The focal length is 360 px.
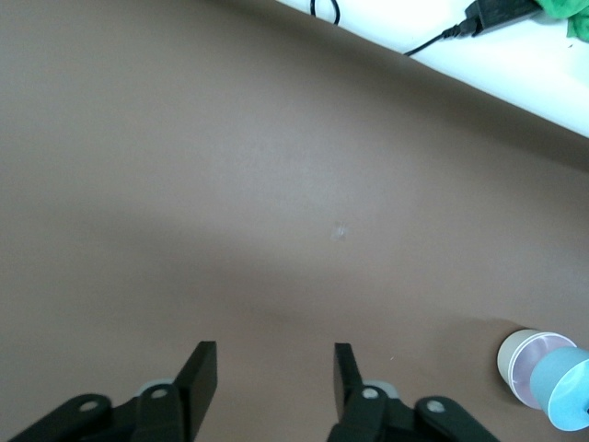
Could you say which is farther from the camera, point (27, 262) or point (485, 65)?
point (485, 65)

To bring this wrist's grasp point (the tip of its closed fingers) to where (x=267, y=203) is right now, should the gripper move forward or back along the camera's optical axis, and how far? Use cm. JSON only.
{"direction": "forward", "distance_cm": 36.3}

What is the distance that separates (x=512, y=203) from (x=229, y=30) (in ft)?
1.646

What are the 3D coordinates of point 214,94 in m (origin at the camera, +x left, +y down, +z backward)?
(0.118, -0.186, -0.508)

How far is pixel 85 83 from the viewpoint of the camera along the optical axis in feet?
1.609

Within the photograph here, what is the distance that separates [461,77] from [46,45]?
1.948ft

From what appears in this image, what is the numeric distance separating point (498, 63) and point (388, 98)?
0.588 feet

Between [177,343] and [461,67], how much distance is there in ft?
1.952

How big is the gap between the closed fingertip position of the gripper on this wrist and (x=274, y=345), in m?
0.398

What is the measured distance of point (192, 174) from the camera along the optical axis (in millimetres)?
514

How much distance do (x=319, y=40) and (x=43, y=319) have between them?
56.6 centimetres

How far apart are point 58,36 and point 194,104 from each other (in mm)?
200

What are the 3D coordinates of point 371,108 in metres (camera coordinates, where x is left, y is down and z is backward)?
(-0.110, -0.174, -0.530)

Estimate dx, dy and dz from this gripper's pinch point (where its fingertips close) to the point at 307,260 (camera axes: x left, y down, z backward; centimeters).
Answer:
(-2.6, -0.9, -37.4)

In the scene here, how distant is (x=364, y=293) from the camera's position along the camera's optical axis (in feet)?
1.805

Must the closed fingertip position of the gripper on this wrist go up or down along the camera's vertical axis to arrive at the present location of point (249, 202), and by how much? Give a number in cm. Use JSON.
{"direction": "up", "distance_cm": 9.6}

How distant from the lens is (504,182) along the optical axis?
0.557 metres

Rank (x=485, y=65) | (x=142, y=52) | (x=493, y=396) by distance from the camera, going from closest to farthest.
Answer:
(x=142, y=52)
(x=485, y=65)
(x=493, y=396)

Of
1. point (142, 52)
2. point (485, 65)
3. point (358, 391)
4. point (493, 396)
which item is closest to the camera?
point (358, 391)

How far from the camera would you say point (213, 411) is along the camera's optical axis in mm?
540

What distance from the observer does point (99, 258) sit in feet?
1.672

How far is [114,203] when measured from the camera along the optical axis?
50.6 cm

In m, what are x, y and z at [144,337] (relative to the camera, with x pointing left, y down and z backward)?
(0.225, 0.166, -0.523)

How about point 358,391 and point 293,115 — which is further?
point 293,115

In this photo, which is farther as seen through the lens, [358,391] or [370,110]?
[370,110]

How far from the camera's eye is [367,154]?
0.535 m

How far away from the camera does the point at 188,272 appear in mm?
524
